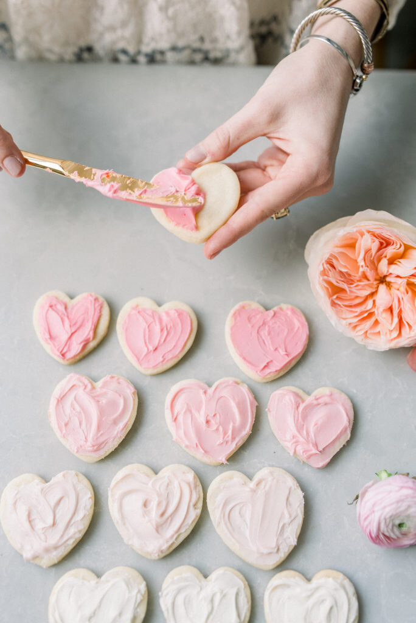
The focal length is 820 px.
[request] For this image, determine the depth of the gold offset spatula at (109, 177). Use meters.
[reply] 0.525 meters
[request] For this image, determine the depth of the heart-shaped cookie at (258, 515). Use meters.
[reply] 0.553 meters
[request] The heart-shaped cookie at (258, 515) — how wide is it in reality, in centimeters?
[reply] 6.2 centimeters
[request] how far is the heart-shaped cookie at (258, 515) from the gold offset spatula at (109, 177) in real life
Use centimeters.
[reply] 24.4 centimeters
